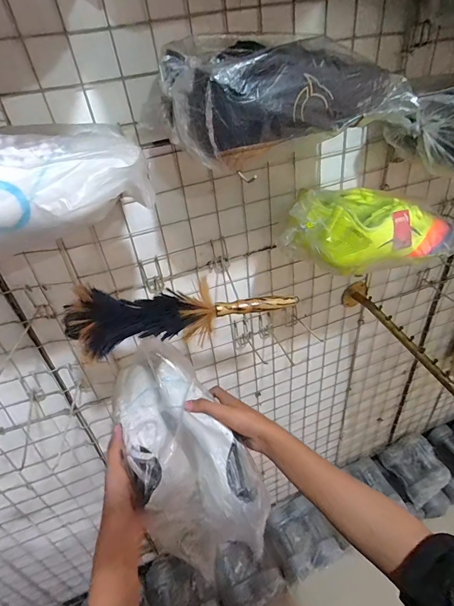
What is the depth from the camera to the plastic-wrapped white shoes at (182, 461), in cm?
48.9
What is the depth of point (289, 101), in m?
0.352
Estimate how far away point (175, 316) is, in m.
0.452
